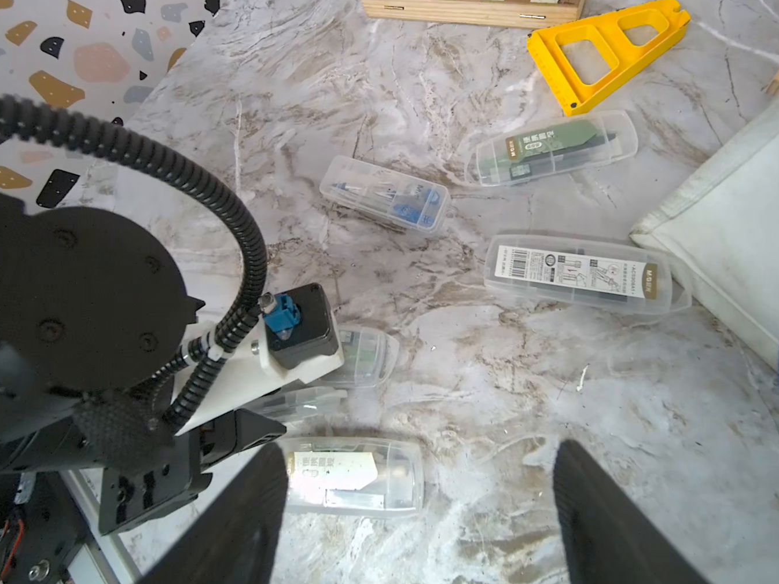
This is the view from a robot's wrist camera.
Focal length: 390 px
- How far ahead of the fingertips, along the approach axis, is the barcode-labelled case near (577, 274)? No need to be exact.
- Roughly 18 centimetres.
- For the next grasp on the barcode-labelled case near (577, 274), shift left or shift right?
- right
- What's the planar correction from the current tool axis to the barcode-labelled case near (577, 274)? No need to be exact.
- 11 centimetres to the right, 6 centimetres down.
